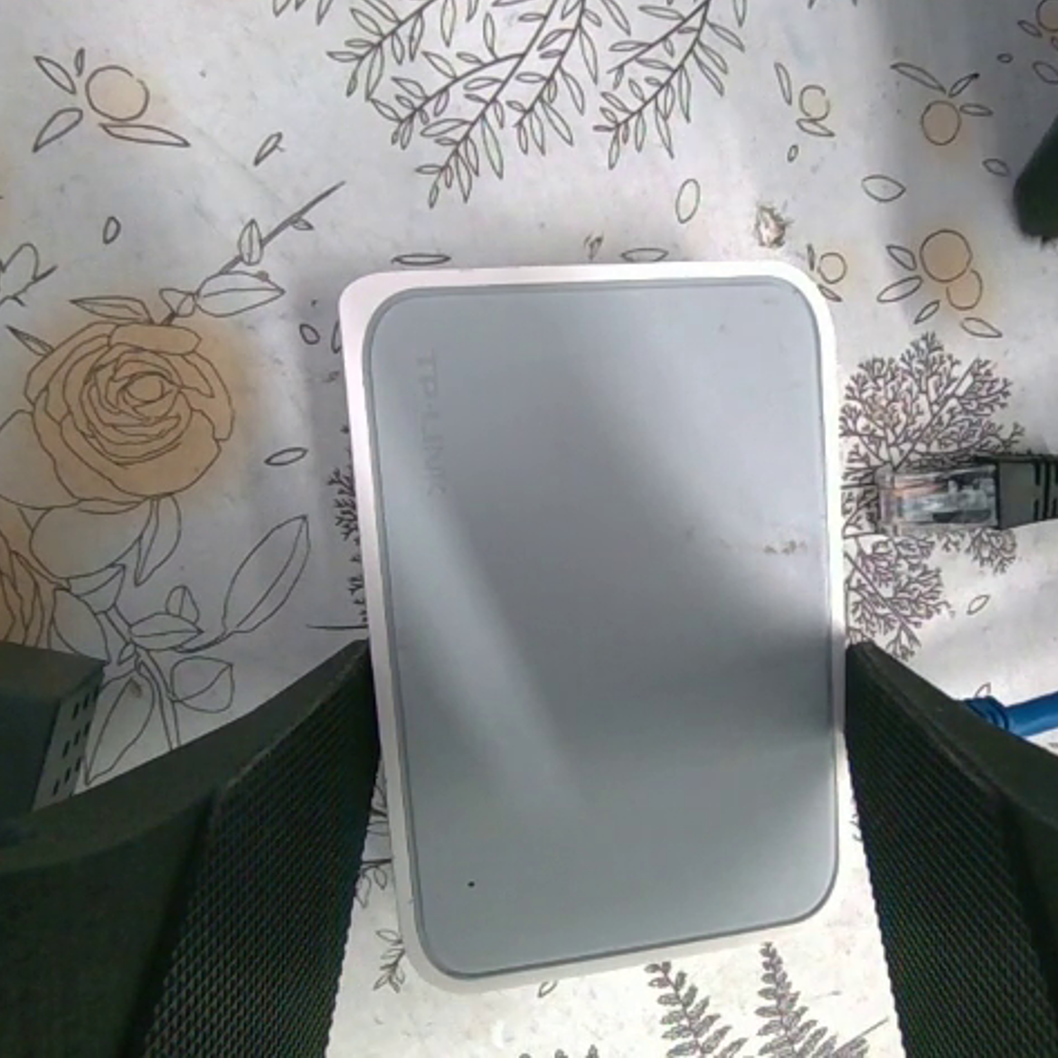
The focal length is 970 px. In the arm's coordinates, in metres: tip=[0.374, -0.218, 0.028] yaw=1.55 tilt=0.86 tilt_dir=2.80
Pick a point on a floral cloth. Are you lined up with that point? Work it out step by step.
Floral cloth: pixel (54, 191)
Going straight down, the gripper lands at: (621, 652)
Gap right in the picture ≈ -0.078 m
Gap up in the picture ≈ 0.067 m
Picture right, in the arm's axes = (cos(yaw), sin(yaw)) = (cos(1.55), sin(1.55)) = (0.021, 1.000)
Picture up, in the arm's axes = (-sin(yaw), cos(yaw)) = (-1.000, 0.021)
Move = gap right × picture right + gap up × picture up = -0.078 × (0.021, 1.000) + 0.067 × (-1.000, 0.021) = (-0.069, -0.077) m
Target = tip + move = (0.374, -0.218) + (-0.069, -0.077) = (0.305, -0.295) m
Length of the move = √((-0.069)² + (-0.077)²) = 0.103 m
Lined up (within 0.02 m)? 0.103 ≥ 0.02, so no
